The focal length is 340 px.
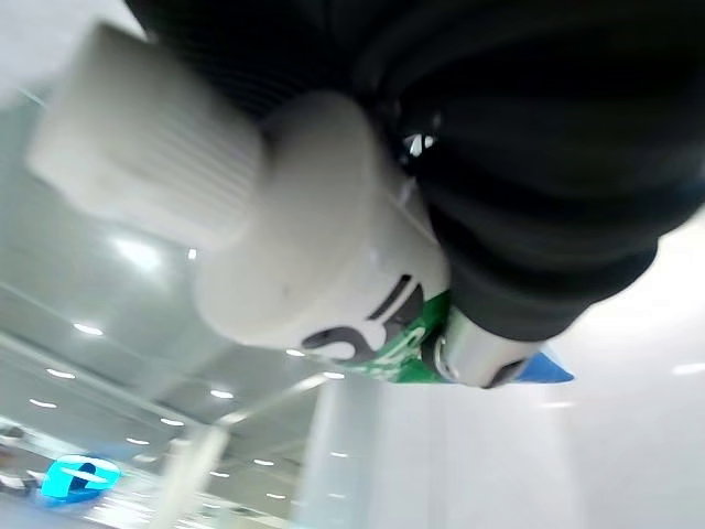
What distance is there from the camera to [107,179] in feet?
0.185

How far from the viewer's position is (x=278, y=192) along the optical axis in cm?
7.1

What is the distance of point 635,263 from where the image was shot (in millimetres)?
69

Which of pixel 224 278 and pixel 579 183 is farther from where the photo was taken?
pixel 224 278

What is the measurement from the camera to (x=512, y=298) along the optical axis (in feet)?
0.249

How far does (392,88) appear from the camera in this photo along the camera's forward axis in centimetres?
6.0

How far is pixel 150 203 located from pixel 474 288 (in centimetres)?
7.1

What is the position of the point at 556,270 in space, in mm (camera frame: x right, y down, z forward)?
(39, -3, 69)

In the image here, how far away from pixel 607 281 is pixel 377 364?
6.2cm

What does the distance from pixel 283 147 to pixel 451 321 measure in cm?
6.6

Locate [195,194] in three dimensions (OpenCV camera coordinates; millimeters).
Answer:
(-30, -17, 63)

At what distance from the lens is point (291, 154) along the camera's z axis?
71 millimetres

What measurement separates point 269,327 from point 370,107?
5.0 centimetres

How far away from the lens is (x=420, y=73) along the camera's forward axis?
53 millimetres

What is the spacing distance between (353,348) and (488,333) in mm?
38

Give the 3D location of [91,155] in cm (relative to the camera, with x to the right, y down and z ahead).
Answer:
(-4.2, -2.0, 5.4)

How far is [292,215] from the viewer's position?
71 millimetres

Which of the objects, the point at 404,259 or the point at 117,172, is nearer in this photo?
the point at 117,172

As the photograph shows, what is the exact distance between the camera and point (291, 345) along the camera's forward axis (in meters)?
0.086
